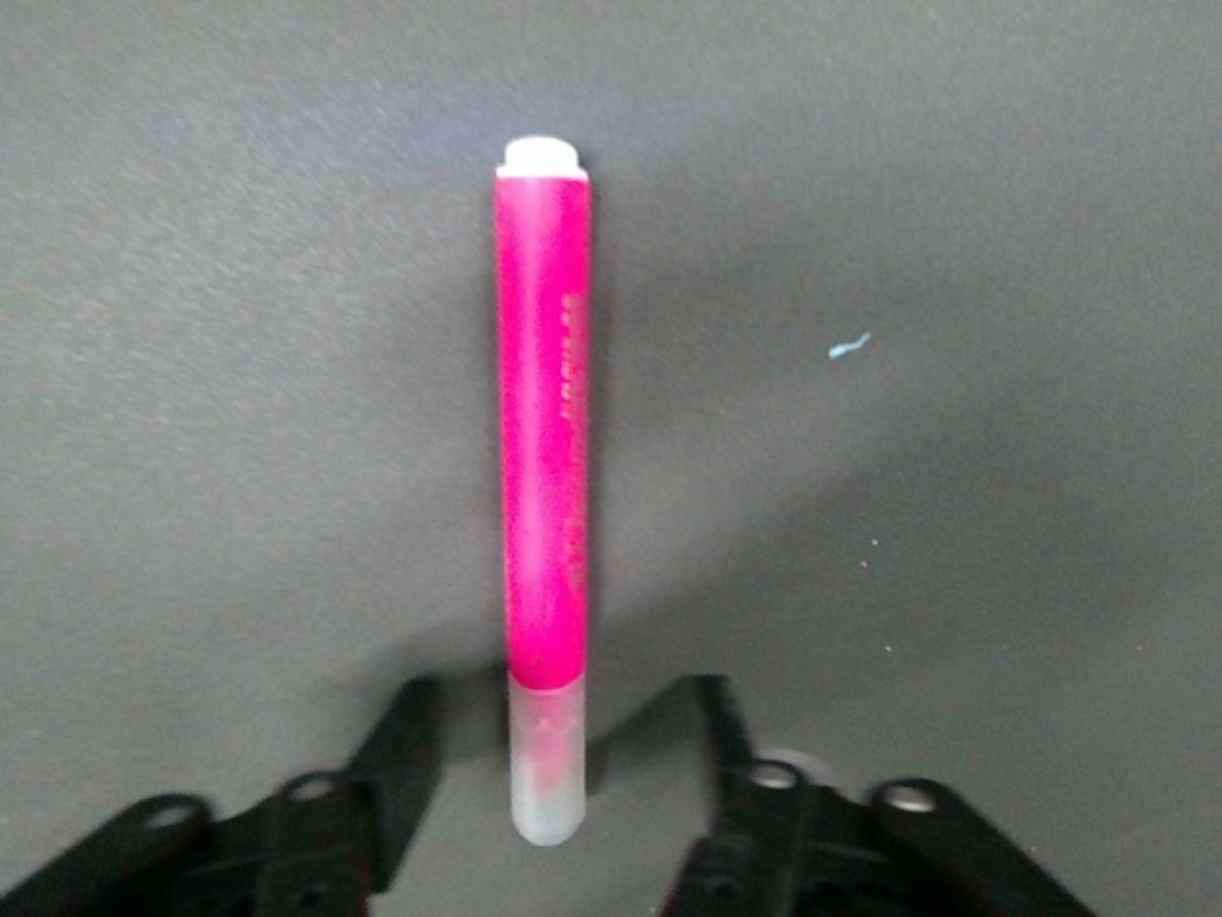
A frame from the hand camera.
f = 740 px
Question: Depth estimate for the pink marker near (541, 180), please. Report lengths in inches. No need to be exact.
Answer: 5

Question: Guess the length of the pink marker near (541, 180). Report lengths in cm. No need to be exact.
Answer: 14

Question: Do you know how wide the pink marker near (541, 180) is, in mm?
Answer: 14

